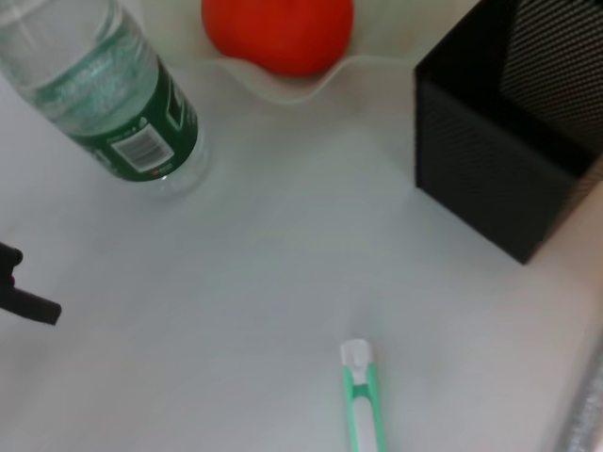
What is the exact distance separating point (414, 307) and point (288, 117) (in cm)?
13.7

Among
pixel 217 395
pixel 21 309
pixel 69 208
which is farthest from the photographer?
pixel 69 208

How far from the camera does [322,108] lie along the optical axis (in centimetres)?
34.4

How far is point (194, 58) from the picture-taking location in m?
0.33

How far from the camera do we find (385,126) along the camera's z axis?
0.33 m

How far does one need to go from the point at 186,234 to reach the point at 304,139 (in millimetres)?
89

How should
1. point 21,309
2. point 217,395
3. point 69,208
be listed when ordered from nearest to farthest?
1. point 21,309
2. point 217,395
3. point 69,208

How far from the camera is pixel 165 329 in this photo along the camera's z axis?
1.009 ft

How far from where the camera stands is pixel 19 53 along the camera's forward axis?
227mm

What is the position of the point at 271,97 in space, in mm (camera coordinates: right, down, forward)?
(-20, -71, 310)

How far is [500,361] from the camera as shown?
10.80 inches

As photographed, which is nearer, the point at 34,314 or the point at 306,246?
the point at 34,314

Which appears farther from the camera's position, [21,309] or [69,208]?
[69,208]

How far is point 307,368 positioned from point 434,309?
0.07 m

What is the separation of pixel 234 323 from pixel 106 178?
0.410 feet

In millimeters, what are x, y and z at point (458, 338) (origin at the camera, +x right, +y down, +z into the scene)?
(74, 55, 281)

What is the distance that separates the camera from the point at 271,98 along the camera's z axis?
31.0cm

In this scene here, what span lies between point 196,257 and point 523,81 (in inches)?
7.72

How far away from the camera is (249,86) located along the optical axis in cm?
30.2

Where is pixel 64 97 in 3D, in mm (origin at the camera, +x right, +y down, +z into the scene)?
(-102, -55, 242)

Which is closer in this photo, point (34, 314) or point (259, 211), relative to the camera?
point (34, 314)

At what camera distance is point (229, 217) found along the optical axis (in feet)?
1.07
